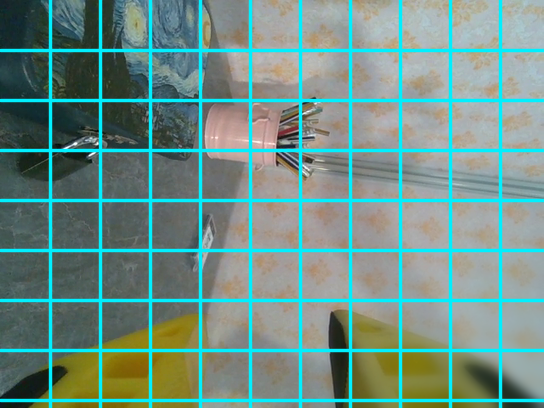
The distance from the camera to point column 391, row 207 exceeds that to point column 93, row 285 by 50.2 cm.
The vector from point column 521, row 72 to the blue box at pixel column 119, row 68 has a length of 60.4 cm.
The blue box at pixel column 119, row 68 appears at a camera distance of 17.5 cm.
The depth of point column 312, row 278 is 75.4 cm.
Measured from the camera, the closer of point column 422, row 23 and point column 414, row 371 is point column 414, row 371.
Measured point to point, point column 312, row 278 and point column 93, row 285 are 53.0 cm apart.
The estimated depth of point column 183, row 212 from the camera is 48.4 cm.
